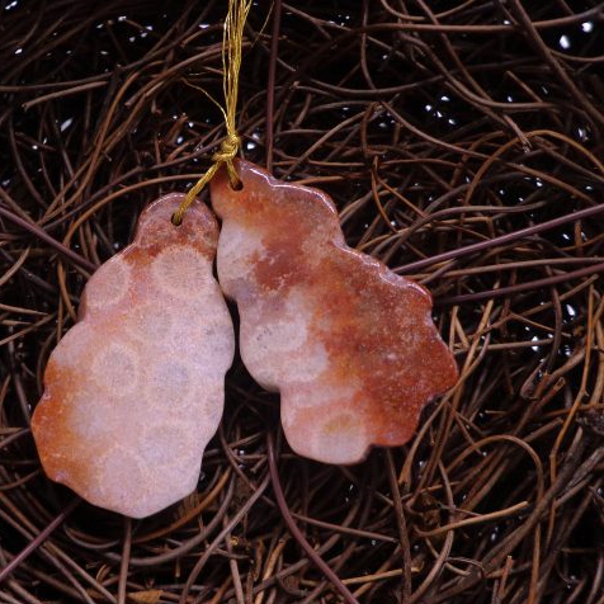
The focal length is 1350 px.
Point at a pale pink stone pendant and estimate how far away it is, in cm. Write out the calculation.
Location: (141, 369)
Edge pixels: (103, 506), (182, 197)
Span in pixels = √((182 − 103)² + (506 − 197)²) = 319 px
Real span ≈ 3.5 cm
Distance from the camera = focal length × real span / span in pixels = 1350 × 3.5 / 319 = 14.8 cm
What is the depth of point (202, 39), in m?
0.16
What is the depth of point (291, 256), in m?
0.15
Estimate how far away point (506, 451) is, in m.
0.16
